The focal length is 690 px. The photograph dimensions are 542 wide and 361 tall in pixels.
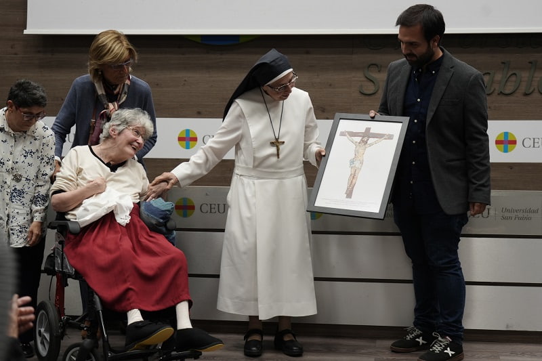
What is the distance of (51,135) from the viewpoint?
3.28 m

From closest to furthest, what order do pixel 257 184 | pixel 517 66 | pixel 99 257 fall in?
pixel 99 257
pixel 257 184
pixel 517 66

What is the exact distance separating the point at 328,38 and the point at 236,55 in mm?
630

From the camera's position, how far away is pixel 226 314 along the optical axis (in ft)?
12.4

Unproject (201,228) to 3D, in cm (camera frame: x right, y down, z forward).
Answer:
(-38, 27, 378)

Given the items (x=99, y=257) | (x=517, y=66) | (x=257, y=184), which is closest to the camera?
(x=99, y=257)

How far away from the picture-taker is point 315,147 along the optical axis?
3441 millimetres

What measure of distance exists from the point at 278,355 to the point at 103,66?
5.40ft

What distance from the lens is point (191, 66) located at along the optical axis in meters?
4.70

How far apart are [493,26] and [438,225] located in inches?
69.6

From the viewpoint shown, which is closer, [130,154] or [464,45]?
[130,154]

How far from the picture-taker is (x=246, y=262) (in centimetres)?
339

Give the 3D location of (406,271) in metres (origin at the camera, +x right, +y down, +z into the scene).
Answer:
(0.72, 0.48, 3.65)

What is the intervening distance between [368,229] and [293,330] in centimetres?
69

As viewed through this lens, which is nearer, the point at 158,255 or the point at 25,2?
the point at 158,255

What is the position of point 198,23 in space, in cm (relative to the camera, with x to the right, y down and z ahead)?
(-48, -105, 457)

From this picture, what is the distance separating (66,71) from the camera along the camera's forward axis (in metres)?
4.78

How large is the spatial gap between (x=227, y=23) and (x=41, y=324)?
2325mm

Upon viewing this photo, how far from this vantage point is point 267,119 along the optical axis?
11.1 ft

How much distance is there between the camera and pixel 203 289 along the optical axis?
3.78 m

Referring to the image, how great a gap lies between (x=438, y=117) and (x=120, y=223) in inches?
58.6

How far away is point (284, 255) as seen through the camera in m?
3.40
